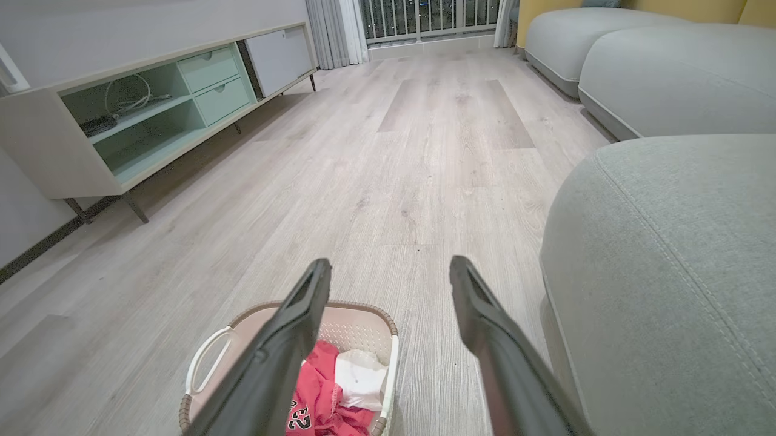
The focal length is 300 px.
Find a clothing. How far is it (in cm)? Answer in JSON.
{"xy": [359, 371], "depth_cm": 53.5}
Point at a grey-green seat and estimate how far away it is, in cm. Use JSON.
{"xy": [658, 249], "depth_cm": 28.2}
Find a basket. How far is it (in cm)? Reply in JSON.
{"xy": [356, 326], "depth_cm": 53.7}
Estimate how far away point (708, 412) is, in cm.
19.4
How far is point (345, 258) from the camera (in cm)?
85.8
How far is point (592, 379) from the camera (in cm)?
36.4
